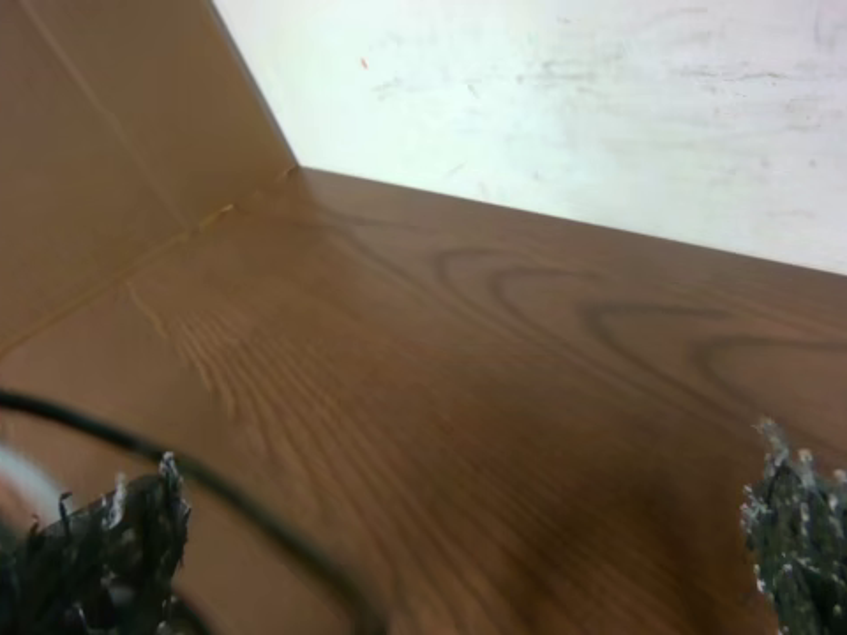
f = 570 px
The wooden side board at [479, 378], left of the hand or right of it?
right
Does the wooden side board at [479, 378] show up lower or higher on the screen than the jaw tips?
higher
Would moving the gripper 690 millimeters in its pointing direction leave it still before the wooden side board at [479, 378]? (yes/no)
no
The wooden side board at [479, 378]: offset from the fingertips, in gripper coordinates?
right: 21 millimeters / down: 154 millimeters / forward: 305 millimeters
